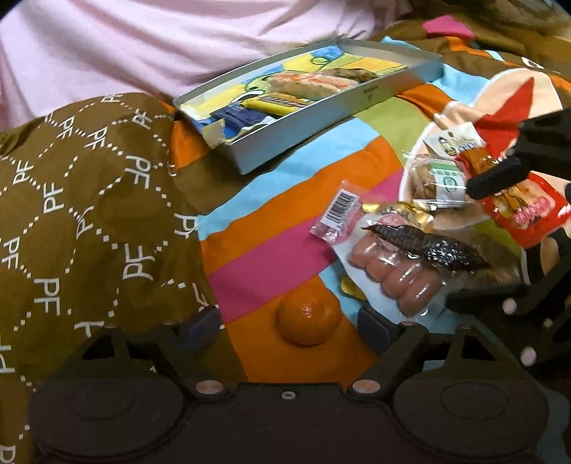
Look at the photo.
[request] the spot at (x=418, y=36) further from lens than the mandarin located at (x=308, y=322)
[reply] yes
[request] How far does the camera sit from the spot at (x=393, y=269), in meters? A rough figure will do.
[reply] about 0.16 m
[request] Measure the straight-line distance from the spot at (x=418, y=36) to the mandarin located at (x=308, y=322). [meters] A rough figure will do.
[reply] about 0.47 m
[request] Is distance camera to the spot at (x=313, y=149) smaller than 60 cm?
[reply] yes
